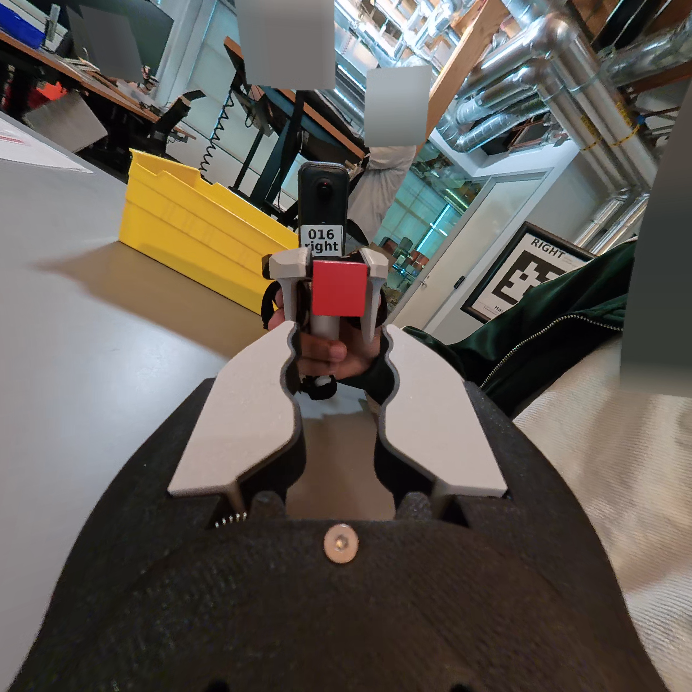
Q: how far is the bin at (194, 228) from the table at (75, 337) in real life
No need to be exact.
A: approx 8 in
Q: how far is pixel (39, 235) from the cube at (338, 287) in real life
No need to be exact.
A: approx 13 in
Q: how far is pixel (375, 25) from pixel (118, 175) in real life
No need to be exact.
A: approx 139 in
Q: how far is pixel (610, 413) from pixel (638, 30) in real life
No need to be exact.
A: approx 133 in
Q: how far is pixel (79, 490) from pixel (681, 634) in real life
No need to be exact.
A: approx 12 in
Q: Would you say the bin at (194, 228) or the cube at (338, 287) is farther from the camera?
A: Farther: the bin
